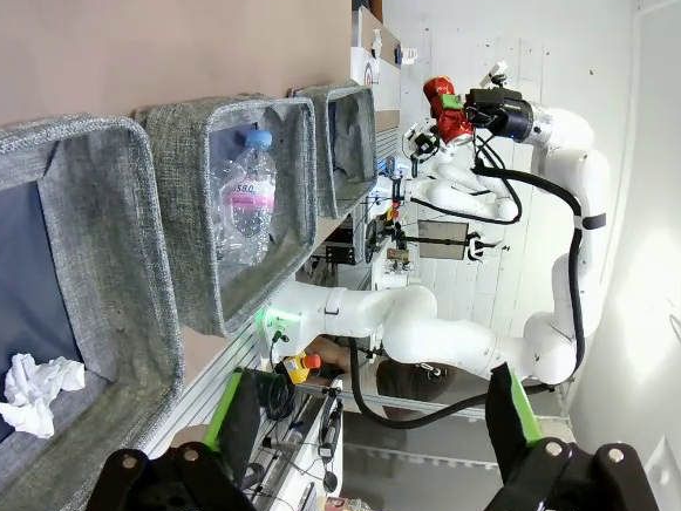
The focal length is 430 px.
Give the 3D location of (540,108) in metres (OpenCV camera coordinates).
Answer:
(0.372, -0.278, 0.700)

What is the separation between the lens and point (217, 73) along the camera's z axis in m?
0.455

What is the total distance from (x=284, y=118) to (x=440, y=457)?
121.90 inches

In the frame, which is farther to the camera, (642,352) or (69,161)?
(642,352)

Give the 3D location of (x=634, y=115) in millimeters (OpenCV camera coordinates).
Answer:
(2290, -1119, 2629)

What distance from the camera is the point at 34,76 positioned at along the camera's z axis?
225 mm

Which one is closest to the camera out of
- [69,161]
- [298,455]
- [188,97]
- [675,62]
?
[69,161]

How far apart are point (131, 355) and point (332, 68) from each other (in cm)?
72.6

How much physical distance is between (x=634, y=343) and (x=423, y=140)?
2.199 meters

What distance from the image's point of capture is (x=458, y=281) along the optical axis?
3.600 meters

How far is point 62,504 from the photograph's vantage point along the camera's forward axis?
0.649 feet

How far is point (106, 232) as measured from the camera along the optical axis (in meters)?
0.287

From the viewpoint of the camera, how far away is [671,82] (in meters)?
2.035

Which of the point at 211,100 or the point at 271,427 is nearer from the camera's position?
the point at 211,100

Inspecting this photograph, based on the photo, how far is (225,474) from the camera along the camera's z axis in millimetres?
96

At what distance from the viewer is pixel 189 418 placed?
702 mm

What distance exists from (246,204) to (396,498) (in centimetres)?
288.8

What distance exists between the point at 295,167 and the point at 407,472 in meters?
2.940

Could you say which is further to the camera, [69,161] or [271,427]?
[271,427]

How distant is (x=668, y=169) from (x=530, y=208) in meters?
1.222

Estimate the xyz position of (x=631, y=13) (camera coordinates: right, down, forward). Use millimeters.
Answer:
(2255, -1926, 2361)

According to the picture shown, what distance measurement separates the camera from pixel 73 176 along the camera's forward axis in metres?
0.265

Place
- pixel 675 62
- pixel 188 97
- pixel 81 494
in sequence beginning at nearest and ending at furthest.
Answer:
1. pixel 81 494
2. pixel 188 97
3. pixel 675 62
